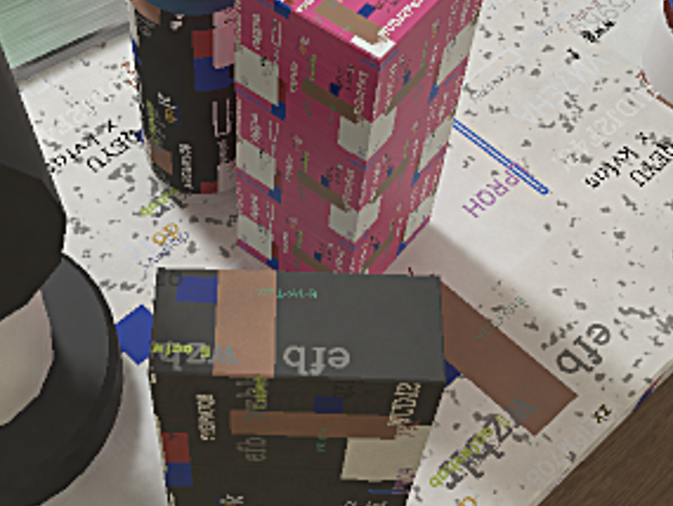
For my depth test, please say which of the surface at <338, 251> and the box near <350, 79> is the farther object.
It's the surface at <338, 251>.
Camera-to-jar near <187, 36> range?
50.9 cm from the camera.
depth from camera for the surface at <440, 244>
Approximately 60.9 cm.
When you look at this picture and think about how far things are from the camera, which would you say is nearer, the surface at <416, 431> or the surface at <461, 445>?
The surface at <416, 431> is nearer the lens.
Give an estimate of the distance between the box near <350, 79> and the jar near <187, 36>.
Somewhere around 10.2 cm.
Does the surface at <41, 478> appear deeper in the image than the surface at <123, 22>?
No
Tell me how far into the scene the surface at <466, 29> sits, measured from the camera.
I'd estimate 48.6 cm.
